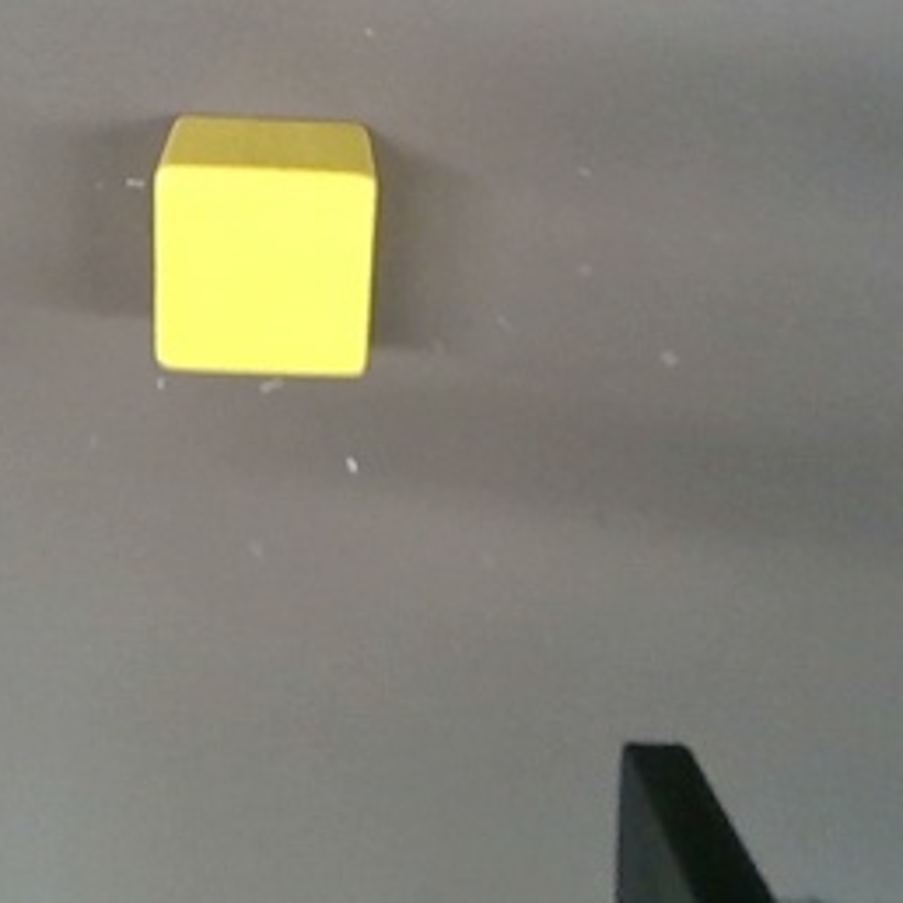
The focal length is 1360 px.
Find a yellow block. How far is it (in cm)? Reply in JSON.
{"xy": [264, 204], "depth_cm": 30.9}
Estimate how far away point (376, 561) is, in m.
0.40
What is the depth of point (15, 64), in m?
0.35
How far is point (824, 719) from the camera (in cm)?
41.5
